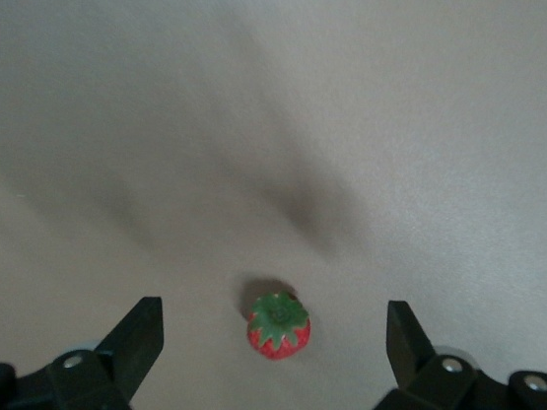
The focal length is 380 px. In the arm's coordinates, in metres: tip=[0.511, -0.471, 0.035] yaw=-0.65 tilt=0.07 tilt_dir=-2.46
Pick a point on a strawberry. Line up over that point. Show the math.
Strawberry: at (278, 320)
Spot straight below the gripper: (281, 282)
Gap right in the picture: about -0.001 m
Gap up in the picture: about -0.015 m
Picture right, in the arm's axes = (cos(yaw), sin(yaw)) = (cos(-0.65), sin(-0.65)) = (0.796, -0.605)
Picture up, in the arm's axes = (-sin(yaw), cos(yaw)) = (0.605, 0.796)
Move = gap right * picture right + gap up * picture up = -0.001 * (0.796, -0.605) + (-0.015) * (0.605, 0.796) = (-0.010, -0.011) m
Goal = tip + move = (0.511, -0.471) + (-0.010, -0.011) = (0.501, -0.482) m
Distance to move = sqrt((-0.010)^2 + (-0.011)^2) = 0.015 m
Lined up before moving (within 0.02 m)? 0.015 < 0.02, so yes
